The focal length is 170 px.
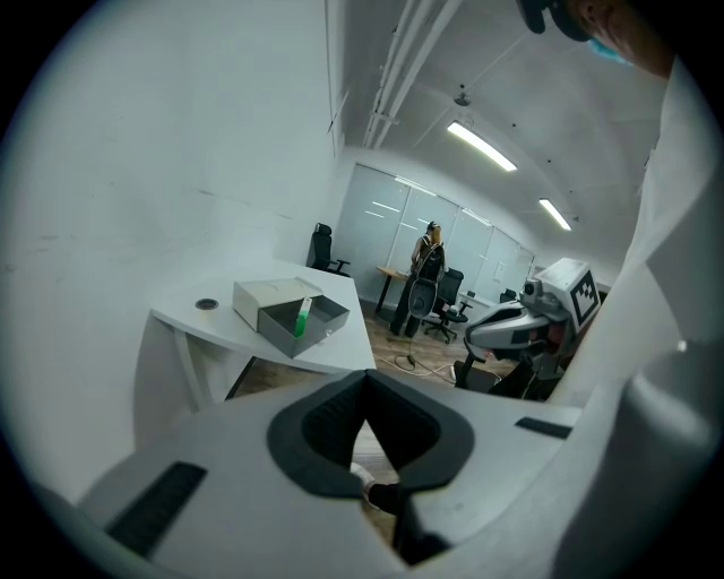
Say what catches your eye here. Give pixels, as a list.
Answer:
- bandages (300, 318)
- person (430, 255)

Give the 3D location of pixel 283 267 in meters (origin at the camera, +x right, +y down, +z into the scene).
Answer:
(-0.445, -0.116, 0.887)

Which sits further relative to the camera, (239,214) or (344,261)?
(344,261)

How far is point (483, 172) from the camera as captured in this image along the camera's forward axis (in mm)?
2601

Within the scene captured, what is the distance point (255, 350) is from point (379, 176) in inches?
118.44

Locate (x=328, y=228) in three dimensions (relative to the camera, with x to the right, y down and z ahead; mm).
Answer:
(-520, -878, 2404)

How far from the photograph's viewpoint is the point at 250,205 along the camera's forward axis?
59.4 cm

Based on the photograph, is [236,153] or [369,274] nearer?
[236,153]

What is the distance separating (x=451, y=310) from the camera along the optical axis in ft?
7.60

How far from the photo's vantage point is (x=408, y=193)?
2647 millimetres

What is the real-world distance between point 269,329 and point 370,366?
0.737 feet

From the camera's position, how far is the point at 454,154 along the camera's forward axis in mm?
2461

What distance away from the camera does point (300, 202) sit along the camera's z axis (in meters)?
1.26

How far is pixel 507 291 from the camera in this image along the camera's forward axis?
3.31 m

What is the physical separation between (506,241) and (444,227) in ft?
5.72

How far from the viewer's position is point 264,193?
26.36 inches

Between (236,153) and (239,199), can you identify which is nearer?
(236,153)

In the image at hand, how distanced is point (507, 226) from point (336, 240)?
12.148 ft
